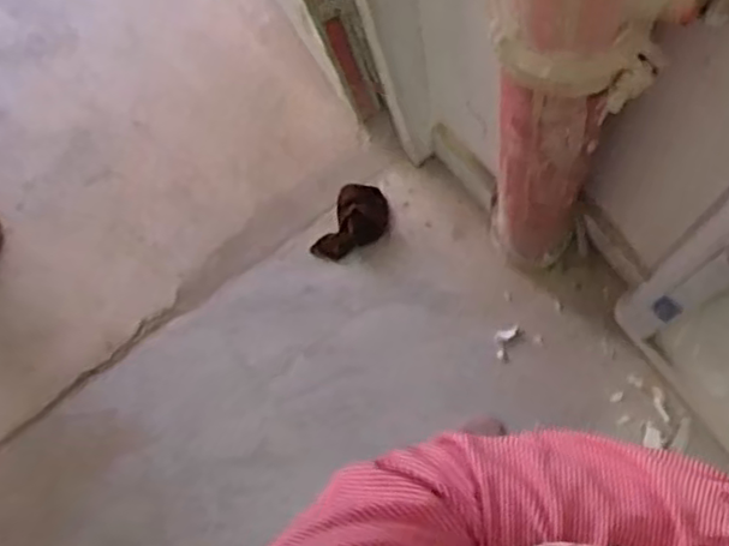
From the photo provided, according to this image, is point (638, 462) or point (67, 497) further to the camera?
point (67, 497)

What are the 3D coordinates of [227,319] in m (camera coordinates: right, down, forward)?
(-0.216, 0.074, 1.372)

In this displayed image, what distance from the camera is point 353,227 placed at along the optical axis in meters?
1.381

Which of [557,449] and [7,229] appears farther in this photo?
[7,229]

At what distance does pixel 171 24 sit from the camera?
5.087 feet

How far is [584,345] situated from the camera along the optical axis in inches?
51.04

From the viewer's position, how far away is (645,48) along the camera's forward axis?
0.589 meters

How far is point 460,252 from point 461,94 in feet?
0.984

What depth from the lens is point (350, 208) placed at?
1384mm

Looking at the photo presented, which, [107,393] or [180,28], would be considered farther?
[180,28]

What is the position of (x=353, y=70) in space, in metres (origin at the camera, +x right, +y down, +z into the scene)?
(-0.012, -0.313, 1.213)

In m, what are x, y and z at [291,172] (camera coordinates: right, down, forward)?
(-0.127, -0.189, 1.495)

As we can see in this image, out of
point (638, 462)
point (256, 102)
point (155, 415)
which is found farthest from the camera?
point (256, 102)

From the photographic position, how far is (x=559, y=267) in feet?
4.261

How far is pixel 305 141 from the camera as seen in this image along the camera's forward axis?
149.3cm

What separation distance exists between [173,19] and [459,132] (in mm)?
650

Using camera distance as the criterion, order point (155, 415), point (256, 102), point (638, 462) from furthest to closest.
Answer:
1. point (256, 102)
2. point (155, 415)
3. point (638, 462)

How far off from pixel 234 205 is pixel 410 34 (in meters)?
0.607

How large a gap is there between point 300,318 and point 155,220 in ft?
1.048

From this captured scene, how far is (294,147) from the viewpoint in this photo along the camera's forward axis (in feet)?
4.884

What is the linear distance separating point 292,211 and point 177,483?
0.475 metres

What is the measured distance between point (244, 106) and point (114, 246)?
333 millimetres

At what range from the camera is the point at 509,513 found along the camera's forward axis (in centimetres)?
35.8
